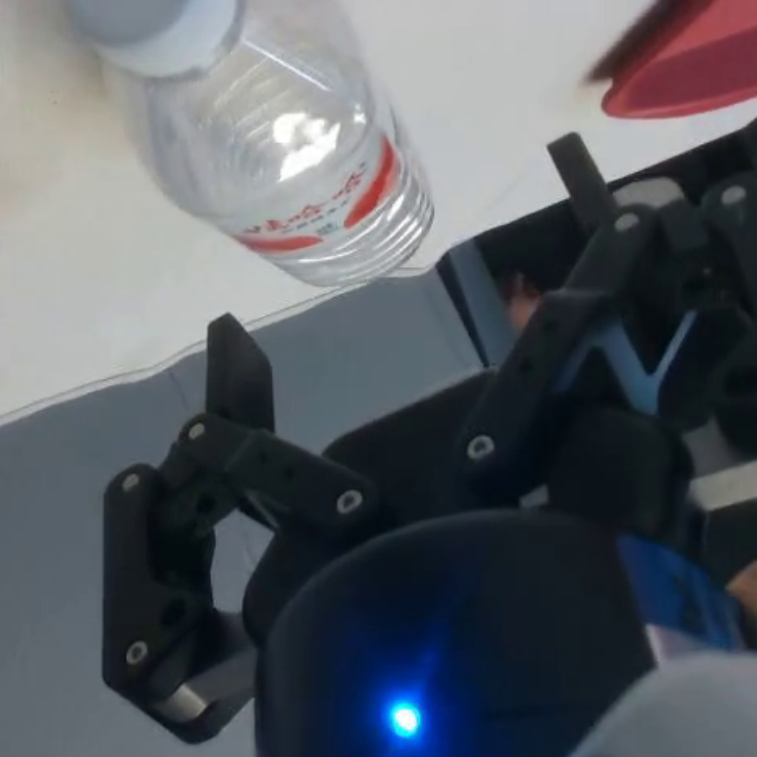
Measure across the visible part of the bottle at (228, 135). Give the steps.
True size ≈ 5.8 cm
Opposite edges: (151, 174), (364, 68)
Size in pixels = sqrt((364 - 151)^2 + (174 - 68)^2) = 238 px
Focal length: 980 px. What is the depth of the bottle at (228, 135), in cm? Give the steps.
Distance = focal length * true size / size in pixels = 980 * 5.8 / 238 = 23.9 cm
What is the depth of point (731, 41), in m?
0.491
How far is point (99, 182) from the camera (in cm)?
34.1
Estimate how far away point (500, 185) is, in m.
0.574
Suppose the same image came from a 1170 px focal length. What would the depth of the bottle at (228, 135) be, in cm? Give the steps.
Distance = focal length * true size / size in pixels = 1170 * 5.8 / 238 = 28.5 cm
